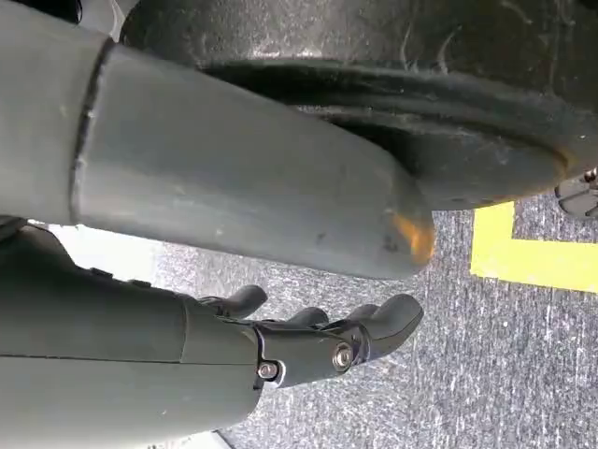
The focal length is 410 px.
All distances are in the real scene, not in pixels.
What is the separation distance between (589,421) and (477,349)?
189 millimetres

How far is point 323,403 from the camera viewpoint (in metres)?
1.03

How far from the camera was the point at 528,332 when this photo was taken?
2.169ft

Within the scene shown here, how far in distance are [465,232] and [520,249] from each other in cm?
10.7

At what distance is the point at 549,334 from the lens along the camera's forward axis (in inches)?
25.03

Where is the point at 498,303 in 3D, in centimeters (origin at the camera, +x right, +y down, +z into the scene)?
(35.4, 14.1, 70.7)

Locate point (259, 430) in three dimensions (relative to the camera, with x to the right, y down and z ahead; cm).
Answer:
(-12.2, 63.2, 123.1)

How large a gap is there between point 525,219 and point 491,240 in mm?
71

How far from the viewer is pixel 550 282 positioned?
0.64 meters

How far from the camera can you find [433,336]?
0.80 metres

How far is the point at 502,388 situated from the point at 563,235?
28.1 centimetres

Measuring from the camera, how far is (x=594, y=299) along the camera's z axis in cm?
59.3

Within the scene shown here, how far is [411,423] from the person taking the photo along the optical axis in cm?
81.9

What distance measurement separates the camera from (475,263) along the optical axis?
74.8 cm

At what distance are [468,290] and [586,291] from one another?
0.635ft

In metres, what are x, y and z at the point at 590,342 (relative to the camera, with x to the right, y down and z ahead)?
(0.437, 0.177, 0.589)

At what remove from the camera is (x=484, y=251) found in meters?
0.74
